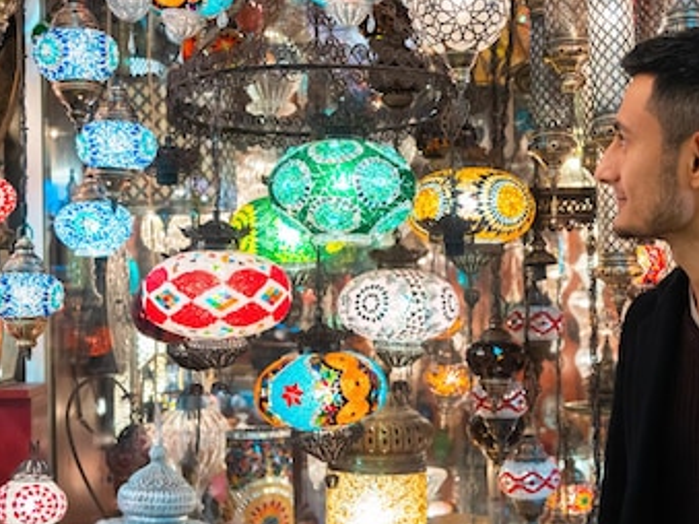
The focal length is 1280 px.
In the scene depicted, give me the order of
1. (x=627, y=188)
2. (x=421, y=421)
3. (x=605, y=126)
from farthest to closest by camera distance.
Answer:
(x=421, y=421) → (x=605, y=126) → (x=627, y=188)

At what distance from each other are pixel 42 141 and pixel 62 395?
0.73 m

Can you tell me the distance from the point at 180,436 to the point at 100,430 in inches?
42.0

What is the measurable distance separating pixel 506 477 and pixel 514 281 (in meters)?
1.31

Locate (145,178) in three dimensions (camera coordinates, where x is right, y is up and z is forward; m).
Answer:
(-0.52, 0.21, 3.33)

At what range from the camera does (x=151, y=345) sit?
3717 millimetres

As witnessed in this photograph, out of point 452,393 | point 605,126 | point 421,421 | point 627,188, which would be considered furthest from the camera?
point 452,393

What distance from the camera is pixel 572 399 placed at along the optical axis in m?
3.88

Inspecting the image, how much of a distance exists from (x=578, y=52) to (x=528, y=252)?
70 centimetres

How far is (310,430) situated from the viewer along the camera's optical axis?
2322mm

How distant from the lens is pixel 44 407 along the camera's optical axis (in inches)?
141

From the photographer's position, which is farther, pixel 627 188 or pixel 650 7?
pixel 650 7

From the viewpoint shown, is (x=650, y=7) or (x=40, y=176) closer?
(x=650, y=7)

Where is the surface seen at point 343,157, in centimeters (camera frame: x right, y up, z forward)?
(-1, 18, 228)

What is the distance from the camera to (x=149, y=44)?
3.65 meters

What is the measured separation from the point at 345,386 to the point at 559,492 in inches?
38.2

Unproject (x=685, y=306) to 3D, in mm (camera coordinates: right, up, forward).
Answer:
(333, -44, 1249)

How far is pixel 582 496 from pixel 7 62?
6.47ft

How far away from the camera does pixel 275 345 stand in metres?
3.60

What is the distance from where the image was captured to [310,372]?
2278mm

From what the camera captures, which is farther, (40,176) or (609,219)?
(40,176)

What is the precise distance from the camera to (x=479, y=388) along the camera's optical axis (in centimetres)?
269

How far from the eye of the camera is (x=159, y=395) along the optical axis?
357 cm
